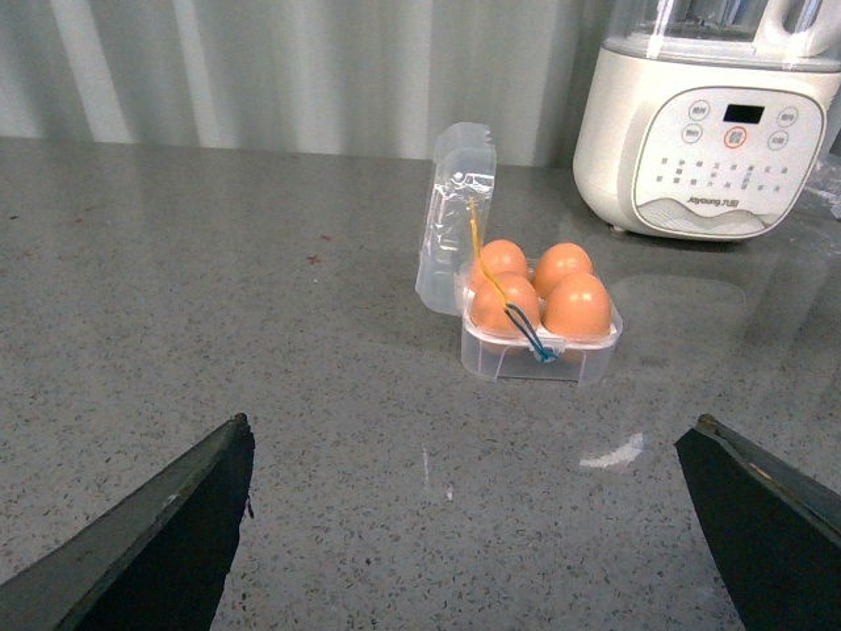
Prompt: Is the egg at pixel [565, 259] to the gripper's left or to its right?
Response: right

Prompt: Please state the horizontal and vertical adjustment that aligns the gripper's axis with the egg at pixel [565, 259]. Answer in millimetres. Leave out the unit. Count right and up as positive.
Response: [90, -70]

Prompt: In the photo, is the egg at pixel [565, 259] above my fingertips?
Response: yes

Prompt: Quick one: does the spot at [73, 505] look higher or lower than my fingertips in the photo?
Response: lower

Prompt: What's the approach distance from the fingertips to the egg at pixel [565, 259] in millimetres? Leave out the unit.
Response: 249

